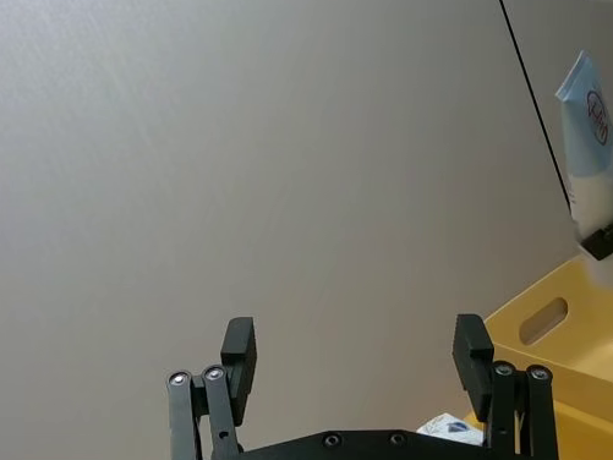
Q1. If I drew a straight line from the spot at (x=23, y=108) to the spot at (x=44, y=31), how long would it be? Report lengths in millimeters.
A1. 59

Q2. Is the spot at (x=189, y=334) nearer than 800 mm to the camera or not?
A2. Yes

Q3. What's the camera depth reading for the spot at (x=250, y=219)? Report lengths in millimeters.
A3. 421

